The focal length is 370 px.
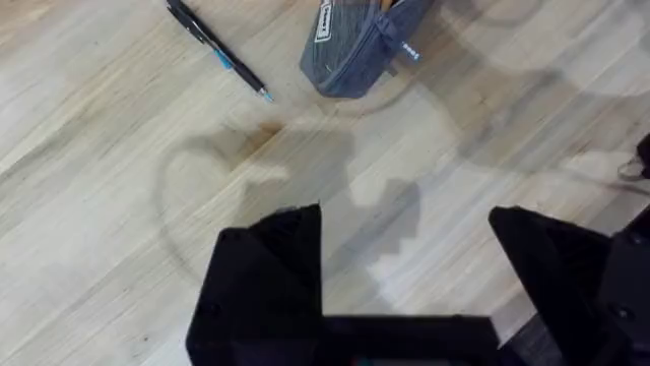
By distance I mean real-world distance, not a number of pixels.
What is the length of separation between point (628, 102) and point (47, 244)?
66.7 cm

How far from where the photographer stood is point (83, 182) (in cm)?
36.5

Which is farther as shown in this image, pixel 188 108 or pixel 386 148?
pixel 386 148

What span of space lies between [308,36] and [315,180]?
15.3cm

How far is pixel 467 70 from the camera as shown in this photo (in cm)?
41.9

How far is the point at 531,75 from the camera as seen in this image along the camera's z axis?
0.430 metres

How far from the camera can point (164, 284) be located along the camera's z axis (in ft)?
1.245

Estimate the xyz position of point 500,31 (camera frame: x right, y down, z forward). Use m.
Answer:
(0.203, -0.178, 0.422)

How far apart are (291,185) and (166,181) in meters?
0.128

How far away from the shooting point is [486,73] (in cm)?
42.2

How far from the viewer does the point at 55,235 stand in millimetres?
363

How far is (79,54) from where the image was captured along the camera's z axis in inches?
14.17

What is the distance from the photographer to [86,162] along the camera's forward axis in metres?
0.365

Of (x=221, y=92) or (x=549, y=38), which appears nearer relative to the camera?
(x=221, y=92)

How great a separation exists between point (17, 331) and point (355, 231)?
35.0cm

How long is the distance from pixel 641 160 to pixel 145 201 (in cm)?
57.9

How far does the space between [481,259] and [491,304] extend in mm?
55

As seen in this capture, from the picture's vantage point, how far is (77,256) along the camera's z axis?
1.203 feet

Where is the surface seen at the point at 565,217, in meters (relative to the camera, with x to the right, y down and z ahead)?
(0.291, 0.036, 0.443)

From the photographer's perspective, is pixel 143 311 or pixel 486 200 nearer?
pixel 143 311

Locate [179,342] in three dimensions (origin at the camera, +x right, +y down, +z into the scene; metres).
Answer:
(-0.148, 0.161, 0.383)
